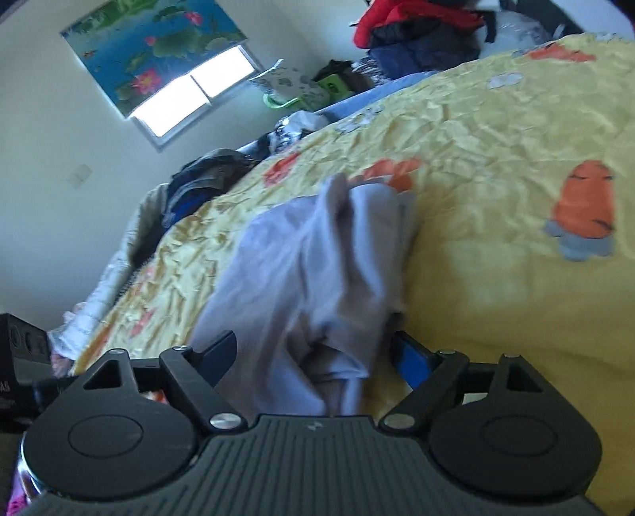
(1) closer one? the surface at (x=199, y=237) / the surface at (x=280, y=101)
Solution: I'd say the surface at (x=199, y=237).
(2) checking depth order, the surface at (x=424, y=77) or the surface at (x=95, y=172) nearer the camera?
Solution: The surface at (x=424, y=77), by the look of it.
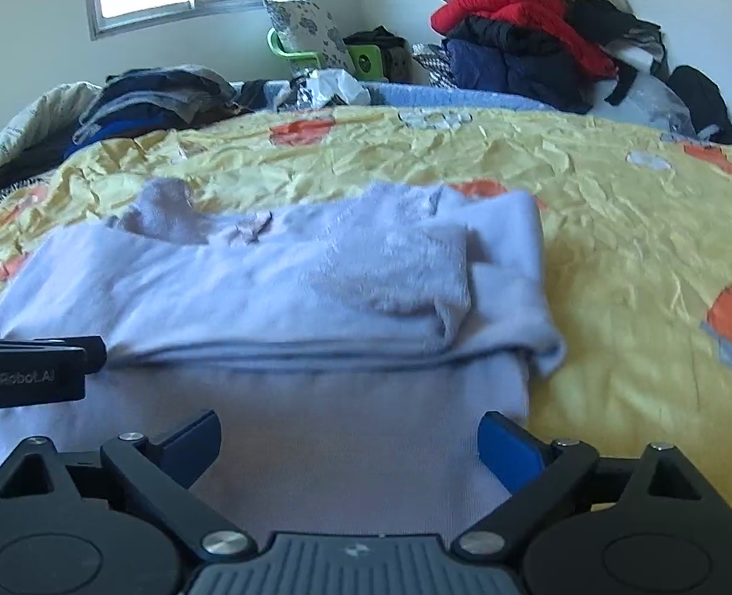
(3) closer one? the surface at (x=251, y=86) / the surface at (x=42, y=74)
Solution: I'd say the surface at (x=251, y=86).
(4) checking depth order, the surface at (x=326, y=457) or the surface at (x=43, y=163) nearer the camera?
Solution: The surface at (x=326, y=457), by the look of it.
